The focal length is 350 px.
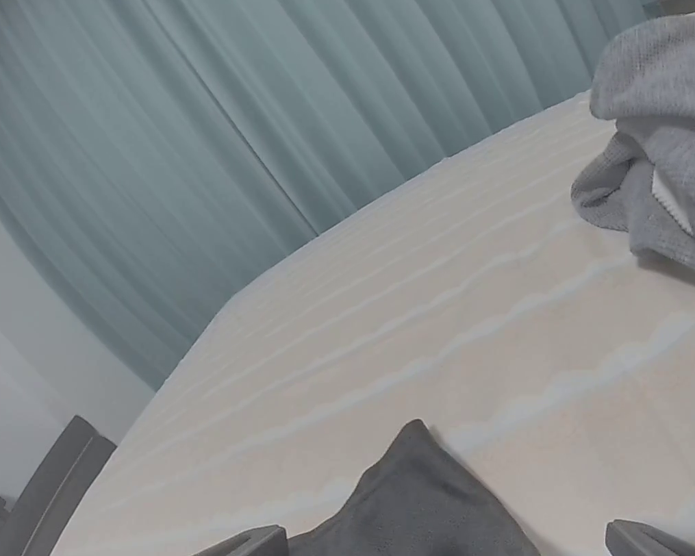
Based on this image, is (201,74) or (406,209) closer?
(406,209)

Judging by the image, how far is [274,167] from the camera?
1.400 m

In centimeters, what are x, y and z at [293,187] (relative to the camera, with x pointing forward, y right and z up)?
(141.5, -21.4, 34.8)

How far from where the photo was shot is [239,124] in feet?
4.454

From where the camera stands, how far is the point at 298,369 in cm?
35.4

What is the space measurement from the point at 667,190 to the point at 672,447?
0.135m

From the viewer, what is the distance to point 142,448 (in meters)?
0.559

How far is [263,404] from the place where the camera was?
0.342 metres

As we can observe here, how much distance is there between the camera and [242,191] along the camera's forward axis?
4.821ft

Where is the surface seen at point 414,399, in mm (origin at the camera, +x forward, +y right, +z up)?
(200, 39, -72)

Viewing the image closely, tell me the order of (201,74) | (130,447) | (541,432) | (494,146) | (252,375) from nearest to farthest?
(541,432) → (252,375) → (130,447) → (494,146) → (201,74)

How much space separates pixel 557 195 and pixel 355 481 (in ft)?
1.036

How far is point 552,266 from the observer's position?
220 mm

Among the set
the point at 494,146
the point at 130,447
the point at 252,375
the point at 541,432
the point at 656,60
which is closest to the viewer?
the point at 541,432

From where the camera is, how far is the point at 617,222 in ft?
0.671

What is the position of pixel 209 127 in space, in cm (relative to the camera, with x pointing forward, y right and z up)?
(138.5, -55.3, 59.5)

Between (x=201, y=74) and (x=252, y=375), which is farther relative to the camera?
(x=201, y=74)

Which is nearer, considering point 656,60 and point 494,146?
point 656,60

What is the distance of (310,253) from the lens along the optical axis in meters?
0.993

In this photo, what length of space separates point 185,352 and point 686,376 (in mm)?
2199

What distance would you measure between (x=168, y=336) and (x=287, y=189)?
44.88 inches

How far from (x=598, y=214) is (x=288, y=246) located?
1.361m

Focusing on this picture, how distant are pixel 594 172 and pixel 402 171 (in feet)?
3.607
